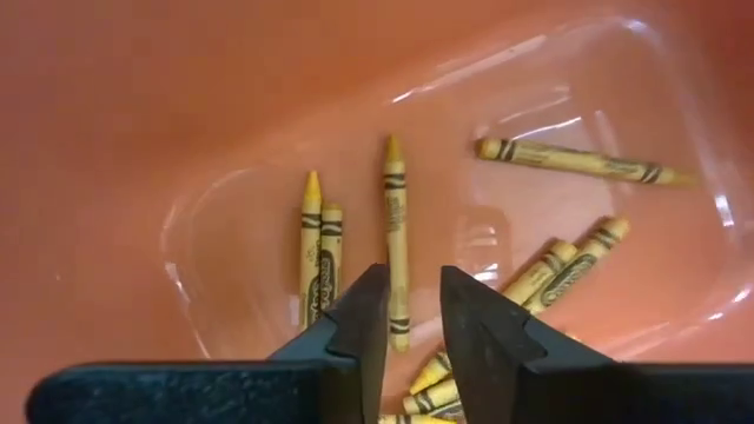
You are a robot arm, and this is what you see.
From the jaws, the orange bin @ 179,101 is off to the left as seen in the photo.
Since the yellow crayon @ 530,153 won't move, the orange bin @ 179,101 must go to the right in the image to meet it.
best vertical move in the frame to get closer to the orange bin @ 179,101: up
